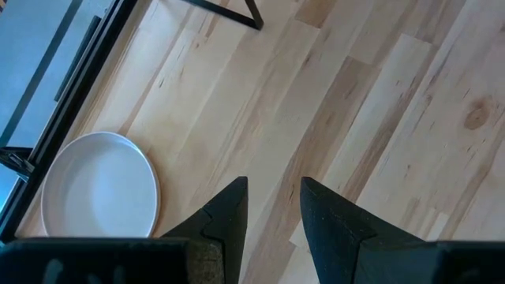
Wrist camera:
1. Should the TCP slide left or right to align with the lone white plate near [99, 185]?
left
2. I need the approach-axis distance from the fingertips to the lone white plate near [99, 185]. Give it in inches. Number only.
8.9
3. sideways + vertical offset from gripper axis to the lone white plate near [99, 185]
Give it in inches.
left by 9.2; down by 5.0
